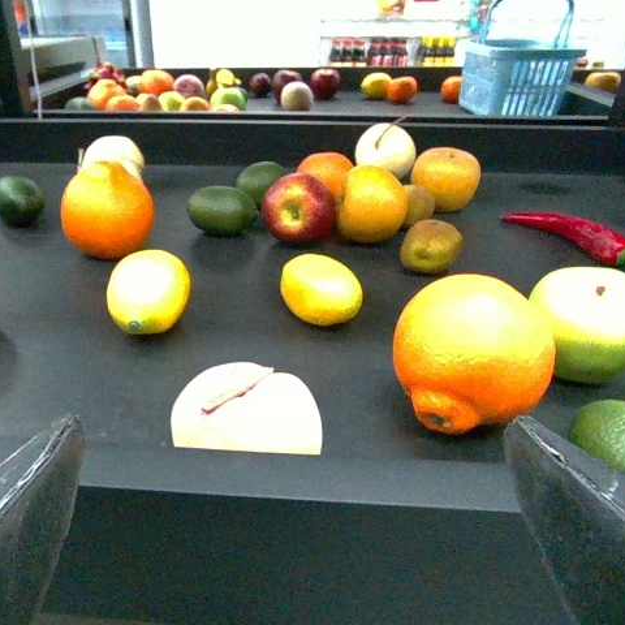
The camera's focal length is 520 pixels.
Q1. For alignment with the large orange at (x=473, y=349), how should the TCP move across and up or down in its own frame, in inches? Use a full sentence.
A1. The alignment correction needed for the large orange at (x=473, y=349) in the gripper frame is 4.5 inches to the right and 3.4 inches down.

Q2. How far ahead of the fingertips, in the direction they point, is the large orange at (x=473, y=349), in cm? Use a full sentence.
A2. The approach depth from the fingertips to the large orange at (x=473, y=349) is about 16.2 centimetres.

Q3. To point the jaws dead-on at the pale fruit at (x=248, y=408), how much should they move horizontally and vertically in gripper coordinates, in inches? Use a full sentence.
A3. To center the pale fruit at (x=248, y=408) on the tool axis, the gripper moves 0.3 inches to the left and 4.8 inches down.

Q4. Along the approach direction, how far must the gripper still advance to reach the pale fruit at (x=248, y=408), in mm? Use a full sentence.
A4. Counting only the direction the gripper points, the pale fruit at (x=248, y=408) is ahead of the jaw tips by 155 millimetres.

